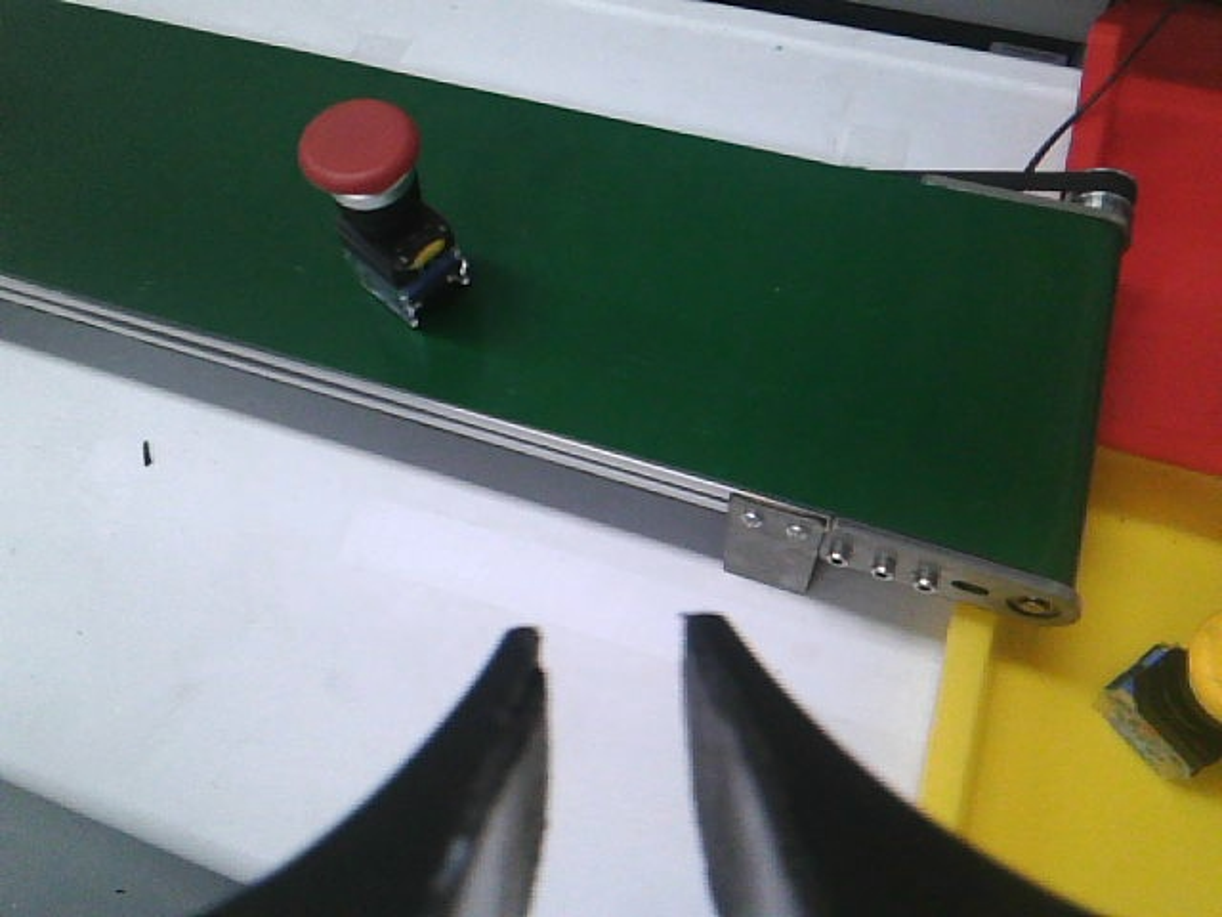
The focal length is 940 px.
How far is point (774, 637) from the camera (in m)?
0.37
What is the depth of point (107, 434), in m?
0.43
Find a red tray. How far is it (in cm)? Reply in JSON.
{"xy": [1156, 128], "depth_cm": 46.9}
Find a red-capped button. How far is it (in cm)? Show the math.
Pixel: (358, 148)
Endpoints: (298, 147), (419, 147)
Apparent span = 419 - 298 = 121 px
Physical span ≈ 3.7 cm
Depth = focal length · physical span / apparent span = 940 · 3.7 / 121 = 28.7 cm
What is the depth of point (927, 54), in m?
0.51
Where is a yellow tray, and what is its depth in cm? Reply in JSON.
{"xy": [1033, 778], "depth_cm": 33.3}
